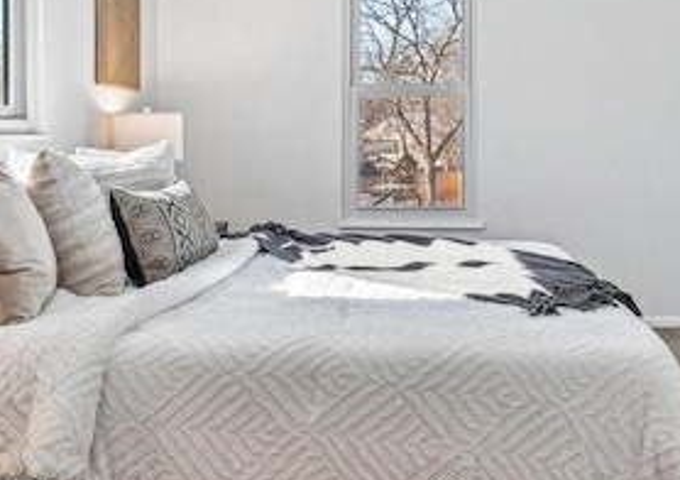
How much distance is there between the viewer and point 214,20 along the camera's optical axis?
189 inches

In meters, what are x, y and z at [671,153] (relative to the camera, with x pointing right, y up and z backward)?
(1.89, 0.49, -4.59)

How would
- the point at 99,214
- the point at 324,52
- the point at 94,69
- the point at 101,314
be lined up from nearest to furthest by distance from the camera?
the point at 101,314 → the point at 99,214 → the point at 94,69 → the point at 324,52

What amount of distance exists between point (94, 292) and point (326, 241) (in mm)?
1363

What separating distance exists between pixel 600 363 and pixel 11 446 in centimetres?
131

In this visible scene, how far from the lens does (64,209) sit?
7.96 feet

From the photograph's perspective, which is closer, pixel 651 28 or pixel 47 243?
pixel 47 243

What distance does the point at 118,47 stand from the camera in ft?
13.9

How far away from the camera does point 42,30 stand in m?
3.51

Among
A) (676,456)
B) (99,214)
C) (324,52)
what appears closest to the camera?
(676,456)

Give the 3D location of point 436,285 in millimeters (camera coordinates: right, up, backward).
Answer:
(303, -137, -2579)

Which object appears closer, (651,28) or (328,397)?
(328,397)

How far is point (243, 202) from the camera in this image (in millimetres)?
4910

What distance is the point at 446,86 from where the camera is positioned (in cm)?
477

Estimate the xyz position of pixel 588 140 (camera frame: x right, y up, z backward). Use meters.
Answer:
(1.42, 0.56, -4.63)

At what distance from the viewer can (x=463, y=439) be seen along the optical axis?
1832 millimetres

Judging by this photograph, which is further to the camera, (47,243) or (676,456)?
(47,243)

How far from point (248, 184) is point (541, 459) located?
10.9 ft

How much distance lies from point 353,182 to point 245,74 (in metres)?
0.87

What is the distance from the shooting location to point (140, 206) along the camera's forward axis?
2727 millimetres

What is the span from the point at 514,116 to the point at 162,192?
2374mm

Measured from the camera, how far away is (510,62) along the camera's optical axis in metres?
4.64

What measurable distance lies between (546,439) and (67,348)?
42.1 inches
